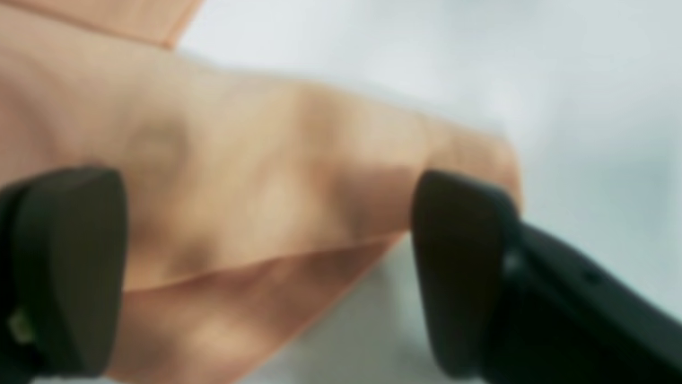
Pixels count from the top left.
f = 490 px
The spot at pixel column 535, row 169: less than 0.3 m from camera? Yes
The spot at pixel column 349, row 174 vs the spot at pixel column 502, row 277: is the first one nearer the camera? No
I'm checking: the spot at pixel column 607, row 78 further than 0.3 m from the camera? No
What's the distance from my viewpoint to the spot at pixel column 206, row 379 (m)? No need to be exact. ~0.13 m
Is the spot at pixel column 501, row 270 out past 0.03 m from the camera? Yes
Estimate the real-world distance between the spot at pixel column 206, row 379 and the spot at pixel column 126, row 138. Use m. No need to be exact. ~0.07 m
how far away is the spot at pixel column 126, row 138 from the camera in this shot
Use m. No need to be exact. ~0.13 m
If I drew a straight line from the spot at pixel column 607, row 78 to the spot at pixel column 501, row 270, how long would it be (m)? No need to be exact. ~0.10 m
